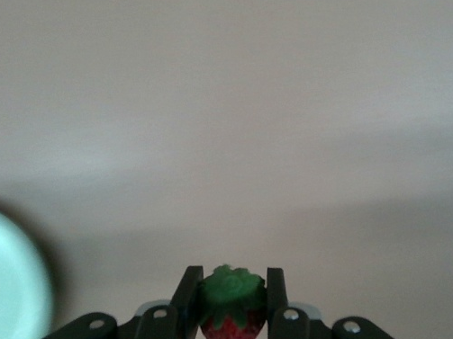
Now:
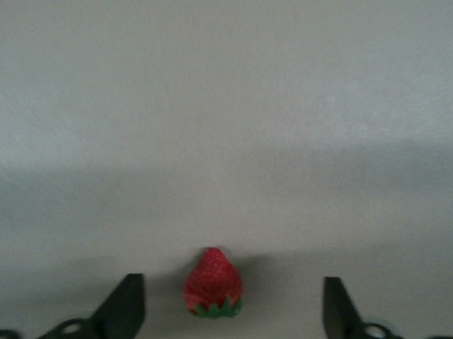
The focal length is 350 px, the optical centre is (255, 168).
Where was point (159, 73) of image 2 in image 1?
[376, 203]
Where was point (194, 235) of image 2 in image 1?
[399, 293]
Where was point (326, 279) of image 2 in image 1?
on the gripper
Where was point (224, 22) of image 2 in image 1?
[411, 171]
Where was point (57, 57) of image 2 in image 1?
[320, 199]
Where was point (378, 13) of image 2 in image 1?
out of view
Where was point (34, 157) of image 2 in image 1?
[310, 255]
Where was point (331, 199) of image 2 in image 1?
out of view
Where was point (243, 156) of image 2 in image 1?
[425, 246]
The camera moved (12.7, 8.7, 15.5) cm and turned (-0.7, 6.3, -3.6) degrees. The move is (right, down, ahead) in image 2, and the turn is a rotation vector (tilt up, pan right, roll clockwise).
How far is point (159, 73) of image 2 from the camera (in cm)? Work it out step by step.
Same point in image 1: (376, 203)
Lens distortion: small
Without the rotation = (376, 203) rotated by (0.7, -6.3, 3.6) degrees = (332, 204)
Shift in x = 332 - 159 = 173 px
Pixels from centre = 332 - 255 = 77 px
Depth = (focal length × move right - pixels from centre × move ahead) / shift = (350 × 12.7 - 77 × 15.5) / 173 = (4445 - 1193.5) / 173 = 3251.5 / 173 = 18.8 cm
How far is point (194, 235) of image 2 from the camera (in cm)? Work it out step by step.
Same point in image 1: (399, 293)
Lens distortion: small
Without the rotation = (399, 293) rotated by (0.7, -6.3, 3.6) degrees = (348, 291)
Shift in x = 348 - 194 = 154 px
Pixels from centre = 348 - 255 = 93 px
Depth = (focal length × move right - pixels from centre × move ahead) / shift = (350 × 12.7 - 93 × 15.5) / 154 = (4445 - 1441.5) / 154 = 3003.5 / 154 = 19.5 cm
